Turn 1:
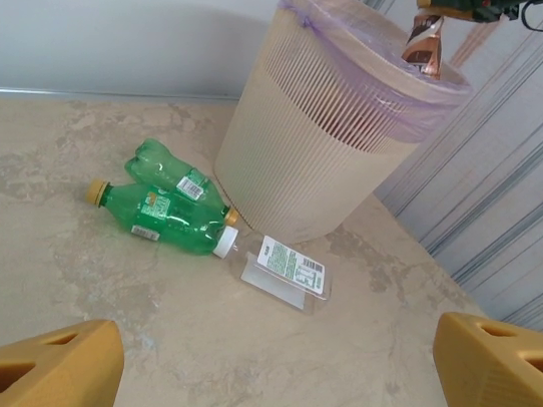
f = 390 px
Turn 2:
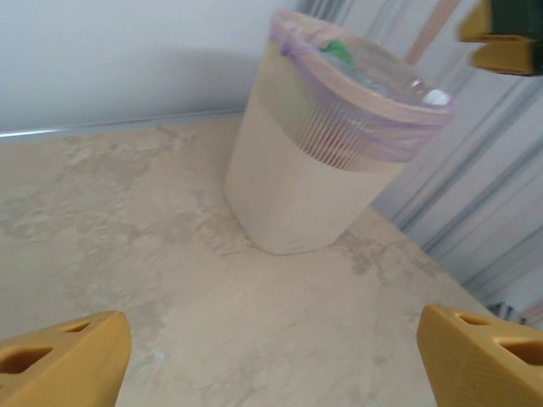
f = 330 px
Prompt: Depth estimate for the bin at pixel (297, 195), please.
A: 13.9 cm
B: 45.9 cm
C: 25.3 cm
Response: B

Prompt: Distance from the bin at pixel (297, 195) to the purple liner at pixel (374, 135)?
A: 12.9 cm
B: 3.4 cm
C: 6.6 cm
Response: A

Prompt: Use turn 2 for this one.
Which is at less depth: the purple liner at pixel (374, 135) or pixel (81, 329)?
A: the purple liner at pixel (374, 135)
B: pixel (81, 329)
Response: B

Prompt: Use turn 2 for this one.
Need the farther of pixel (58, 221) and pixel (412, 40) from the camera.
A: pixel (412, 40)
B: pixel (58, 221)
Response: A

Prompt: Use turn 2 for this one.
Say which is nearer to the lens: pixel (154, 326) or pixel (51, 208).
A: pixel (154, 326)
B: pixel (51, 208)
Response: A

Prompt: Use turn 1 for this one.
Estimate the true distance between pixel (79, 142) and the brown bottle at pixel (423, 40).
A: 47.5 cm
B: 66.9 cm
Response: A

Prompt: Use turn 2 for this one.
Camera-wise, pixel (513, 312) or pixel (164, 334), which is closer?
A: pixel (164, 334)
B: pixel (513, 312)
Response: A

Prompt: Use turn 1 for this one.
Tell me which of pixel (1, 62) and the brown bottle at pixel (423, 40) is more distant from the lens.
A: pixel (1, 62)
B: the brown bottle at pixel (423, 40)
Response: A

